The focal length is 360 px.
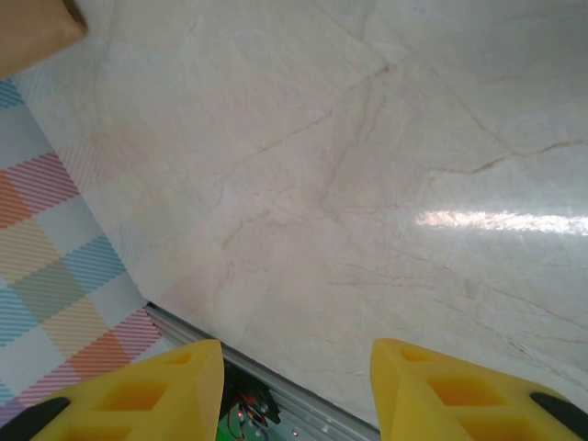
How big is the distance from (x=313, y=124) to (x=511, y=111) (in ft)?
0.292

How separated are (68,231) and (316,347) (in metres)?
0.564

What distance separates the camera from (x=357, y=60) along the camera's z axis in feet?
0.487

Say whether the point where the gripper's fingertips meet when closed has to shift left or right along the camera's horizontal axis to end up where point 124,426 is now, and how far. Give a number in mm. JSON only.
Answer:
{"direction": "left", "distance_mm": 28}

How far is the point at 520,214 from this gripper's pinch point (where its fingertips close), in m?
0.103

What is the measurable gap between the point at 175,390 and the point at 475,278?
14.4 centimetres

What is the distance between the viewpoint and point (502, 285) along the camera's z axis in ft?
0.512

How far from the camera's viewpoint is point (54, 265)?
2.127ft

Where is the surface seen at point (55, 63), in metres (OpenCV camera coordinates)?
(-0.253, -0.171, 0.387)

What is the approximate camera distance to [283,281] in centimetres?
28.7

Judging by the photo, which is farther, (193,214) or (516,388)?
(193,214)

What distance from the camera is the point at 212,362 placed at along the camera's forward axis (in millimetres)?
83

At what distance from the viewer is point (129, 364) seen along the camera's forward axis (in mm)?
742

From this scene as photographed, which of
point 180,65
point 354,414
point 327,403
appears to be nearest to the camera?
point 180,65

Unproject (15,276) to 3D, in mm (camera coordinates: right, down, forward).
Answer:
(-469, 93, 610)

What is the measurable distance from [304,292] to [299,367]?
12.0 cm

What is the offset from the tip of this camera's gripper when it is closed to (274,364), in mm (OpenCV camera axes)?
(-19, 123, 306)

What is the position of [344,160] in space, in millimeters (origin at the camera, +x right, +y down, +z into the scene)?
(27, -31, 181)

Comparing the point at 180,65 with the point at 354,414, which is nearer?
the point at 180,65

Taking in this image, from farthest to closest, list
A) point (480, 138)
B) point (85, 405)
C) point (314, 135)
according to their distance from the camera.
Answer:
1. point (314, 135)
2. point (480, 138)
3. point (85, 405)

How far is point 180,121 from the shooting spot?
0.270 meters

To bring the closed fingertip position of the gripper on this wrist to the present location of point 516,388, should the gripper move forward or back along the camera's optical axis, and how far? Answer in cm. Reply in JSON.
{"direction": "back", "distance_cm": 2.9}

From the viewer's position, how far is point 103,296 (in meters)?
0.704

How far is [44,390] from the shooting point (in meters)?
0.644

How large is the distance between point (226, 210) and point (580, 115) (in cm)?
23.2

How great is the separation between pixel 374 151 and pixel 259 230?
0.423ft

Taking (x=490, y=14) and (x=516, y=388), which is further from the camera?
(x=490, y=14)
